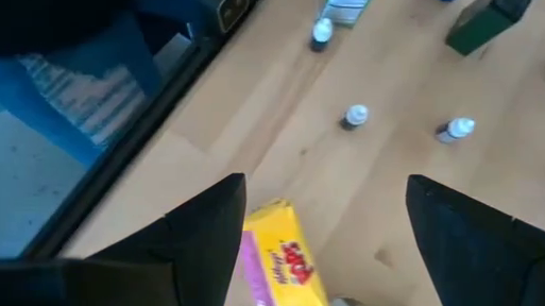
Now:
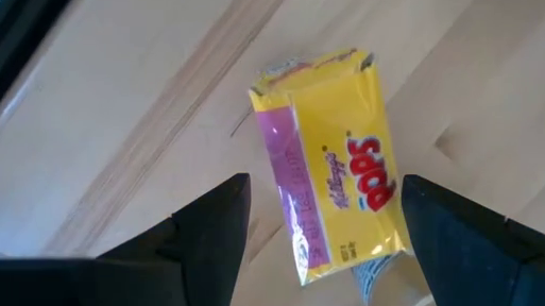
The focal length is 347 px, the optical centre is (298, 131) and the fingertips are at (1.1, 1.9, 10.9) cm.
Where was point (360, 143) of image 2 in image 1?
[288, 246]
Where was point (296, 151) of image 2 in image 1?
[255, 253]
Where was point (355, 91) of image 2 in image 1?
[283, 218]
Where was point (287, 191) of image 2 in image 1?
[252, 278]
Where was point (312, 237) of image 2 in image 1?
[268, 305]
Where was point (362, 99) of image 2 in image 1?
[287, 222]
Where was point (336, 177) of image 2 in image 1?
[277, 266]
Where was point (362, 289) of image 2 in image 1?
out of view
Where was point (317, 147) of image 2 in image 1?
[265, 250]
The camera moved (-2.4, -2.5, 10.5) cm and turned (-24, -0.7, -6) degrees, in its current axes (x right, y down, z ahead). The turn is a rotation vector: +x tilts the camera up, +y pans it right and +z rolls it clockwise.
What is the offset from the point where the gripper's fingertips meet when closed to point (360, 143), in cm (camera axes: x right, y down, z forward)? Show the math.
Match in image 1: (288, 246)
Lens distortion: small
With the camera's turn undone = (288, 246) rotated by (24, 0.7, 6) degrees = (289, 95)
Disparity in x = 289 - 360 = -71 px
Pixels from centre = 289 - 298 = -9 px
Depth = (focal length * move right - pixels from centre * move ahead) / disparity = (347 * (-2.4) - (-9) * 10.5) / (-71) = (-832.8 - (-94.5)) / (-71) = -738.3 / (-71) = 10.4 cm
Right of the camera = (x - centre x) * depth / focal length = (360 - 298) * 10.4 / 347 = 1.9 cm
Down from the camera = (y - centre y) * depth / focal length = (143 - 131) * 10.4 / 347 = 0.4 cm
From the fingertips = (right, down, depth) - fingertips = (1.9, 0.4, 10.4) - (1.1, 1.9, 10.9) = (0.8, -1.5, -0.5) cm
Between the fingers? maybe
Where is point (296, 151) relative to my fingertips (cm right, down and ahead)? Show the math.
Match in image 1: (255, 253)
Lens distortion: small
With the camera's turn undone = (255, 253) rotated by (24, 0.7, 6) degrees = (257, 98)
Disparity in y = 98 - 151 = -53 px
Pixels from centre = 98 - 131 = -33 px
Depth = (focal length * move down - pixels from centre * move ahead) / disparity = (347 * (-2.5) - (-33) * 10.5) / (-53) = (-867.5 - (-346.5)) / (-53) = -521 / (-53) = 9.8 cm
Right of the camera = (x - centre x) * depth / focal length = (296 - 298) * 9.8 / 347 = -0.1 cm
Down from the camera = (y - centre y) * depth / focal length = (151 - 131) * 9.8 / 347 = 0.6 cm
From the fingertips = (right, down, depth) - fingertips = (-0.1, 0.6, 9.8) - (1.1, 1.9, 10.9) = (-1.2, -1.3, -1.1) cm
Between the fingers? maybe
